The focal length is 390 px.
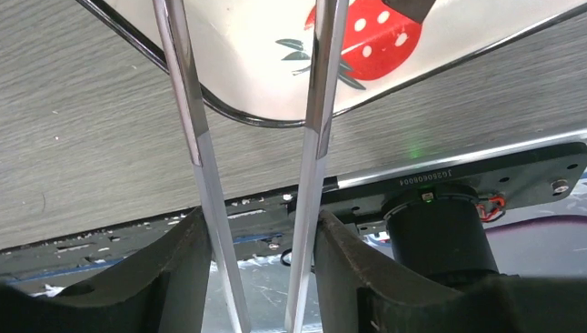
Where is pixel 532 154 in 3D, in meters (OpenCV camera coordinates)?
(0.153, -0.008, 0.261)

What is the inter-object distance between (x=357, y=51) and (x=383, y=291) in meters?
0.12

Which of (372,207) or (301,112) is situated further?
(372,207)

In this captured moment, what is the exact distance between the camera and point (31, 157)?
225mm

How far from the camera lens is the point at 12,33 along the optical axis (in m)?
0.15

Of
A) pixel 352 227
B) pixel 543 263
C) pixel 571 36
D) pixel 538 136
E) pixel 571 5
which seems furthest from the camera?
pixel 543 263

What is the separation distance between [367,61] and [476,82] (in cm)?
6.7

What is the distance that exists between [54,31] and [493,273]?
26.9 centimetres

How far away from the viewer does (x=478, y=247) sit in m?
0.25

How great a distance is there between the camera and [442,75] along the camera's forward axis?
0.645ft

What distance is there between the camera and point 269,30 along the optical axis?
0.16m

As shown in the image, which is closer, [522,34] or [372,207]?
[522,34]

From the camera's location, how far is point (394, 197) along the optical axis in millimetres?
280

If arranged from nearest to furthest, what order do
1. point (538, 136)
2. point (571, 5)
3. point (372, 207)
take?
point (571, 5) → point (538, 136) → point (372, 207)

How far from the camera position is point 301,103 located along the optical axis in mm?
187

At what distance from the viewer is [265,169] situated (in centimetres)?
25.7

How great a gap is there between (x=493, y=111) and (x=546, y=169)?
0.266ft

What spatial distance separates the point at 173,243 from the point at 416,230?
0.20 metres

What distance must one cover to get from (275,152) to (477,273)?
0.14 meters

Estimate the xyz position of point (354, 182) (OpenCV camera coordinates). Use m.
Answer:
(0.043, 0.011, 0.281)

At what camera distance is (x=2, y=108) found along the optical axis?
0.614ft

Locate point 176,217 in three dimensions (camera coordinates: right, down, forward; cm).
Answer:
(-9.3, 4.1, 30.6)

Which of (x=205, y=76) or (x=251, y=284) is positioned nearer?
(x=205, y=76)
